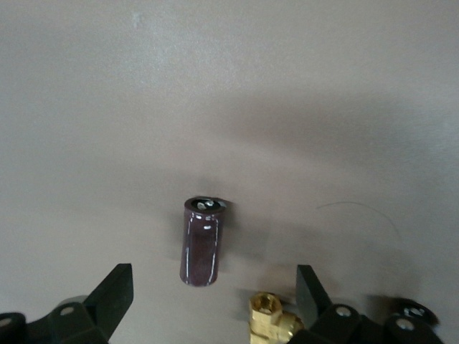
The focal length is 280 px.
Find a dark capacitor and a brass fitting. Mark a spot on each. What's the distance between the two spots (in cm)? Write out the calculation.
Dark capacitor: at (202, 242), depth ≈ 19.4 cm
Brass fitting: at (272, 315), depth ≈ 20.8 cm
Difference in the image plane ≈ 7.8 cm
Depth difference = 20.8 − 19.4 = 1.4 cm
Distance = √(difference in the image plane² + depth difference²) = √(7.8² + 1.4²) = 7.9 cm
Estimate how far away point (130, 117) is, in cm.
20.4
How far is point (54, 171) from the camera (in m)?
0.225
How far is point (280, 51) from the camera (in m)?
0.179
